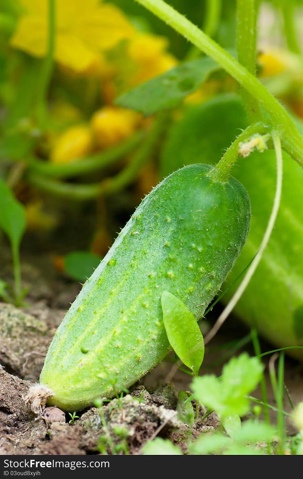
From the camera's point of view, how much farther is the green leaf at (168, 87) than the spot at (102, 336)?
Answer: Approx. 2.1 inches.
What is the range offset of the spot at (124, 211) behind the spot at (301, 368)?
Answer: Approx. 5.2 inches.
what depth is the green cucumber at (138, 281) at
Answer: Approx. 11.2 inches.
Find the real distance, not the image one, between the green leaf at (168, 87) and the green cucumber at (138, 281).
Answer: Approx. 3.7 inches.
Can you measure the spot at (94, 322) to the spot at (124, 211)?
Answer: Approx. 8.4 inches.
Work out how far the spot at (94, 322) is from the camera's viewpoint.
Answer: Approx. 11.1 inches.
